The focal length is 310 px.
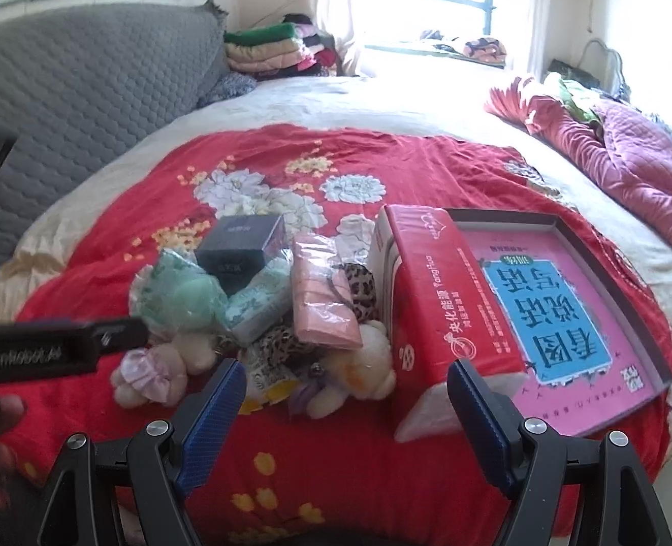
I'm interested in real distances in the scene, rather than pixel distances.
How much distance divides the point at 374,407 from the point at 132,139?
3.460 feet

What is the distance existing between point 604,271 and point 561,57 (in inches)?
134.71

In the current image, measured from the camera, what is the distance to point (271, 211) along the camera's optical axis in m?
0.441

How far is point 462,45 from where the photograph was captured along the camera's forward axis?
2.212 m

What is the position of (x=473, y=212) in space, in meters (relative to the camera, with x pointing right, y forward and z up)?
(0.180, 0.382, 0.081)

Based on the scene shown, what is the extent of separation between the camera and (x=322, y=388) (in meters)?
0.214

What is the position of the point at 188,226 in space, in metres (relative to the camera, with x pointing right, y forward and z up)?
(-0.212, 0.411, 0.066)

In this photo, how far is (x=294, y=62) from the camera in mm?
1587

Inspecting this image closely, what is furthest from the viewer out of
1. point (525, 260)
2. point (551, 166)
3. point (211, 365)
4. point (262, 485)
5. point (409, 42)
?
point (409, 42)

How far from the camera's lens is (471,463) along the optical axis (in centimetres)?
18.5

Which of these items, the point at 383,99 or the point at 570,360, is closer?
the point at 570,360

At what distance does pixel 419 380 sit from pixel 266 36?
2058 millimetres

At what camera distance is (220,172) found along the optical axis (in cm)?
55.6

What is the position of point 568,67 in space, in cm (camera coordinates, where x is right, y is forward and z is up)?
(231.4, 198.9, 211.1)

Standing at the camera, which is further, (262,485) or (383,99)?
(383,99)

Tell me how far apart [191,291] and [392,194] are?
344 mm

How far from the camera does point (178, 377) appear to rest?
221 mm

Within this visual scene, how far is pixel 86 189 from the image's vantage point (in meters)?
0.556

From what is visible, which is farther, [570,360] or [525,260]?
[525,260]

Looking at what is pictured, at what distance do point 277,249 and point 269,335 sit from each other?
4.25 inches

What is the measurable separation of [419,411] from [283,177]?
46.3 cm

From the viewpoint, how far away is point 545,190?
0.521m

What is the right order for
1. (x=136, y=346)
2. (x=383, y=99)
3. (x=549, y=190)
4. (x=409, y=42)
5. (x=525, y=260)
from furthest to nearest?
(x=409, y=42) > (x=383, y=99) > (x=549, y=190) > (x=525, y=260) > (x=136, y=346)
